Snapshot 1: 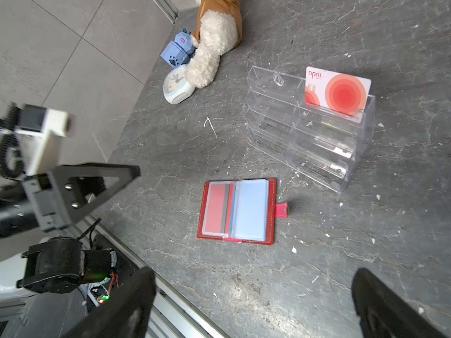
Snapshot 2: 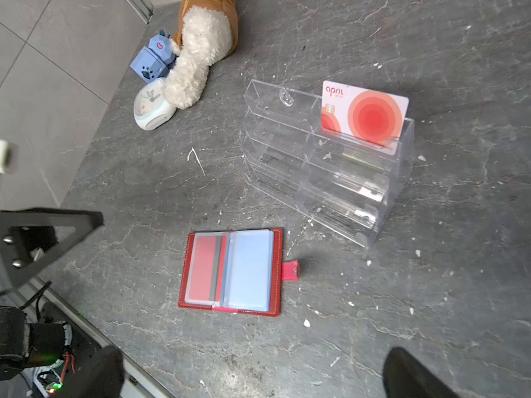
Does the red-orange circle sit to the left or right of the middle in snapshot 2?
right
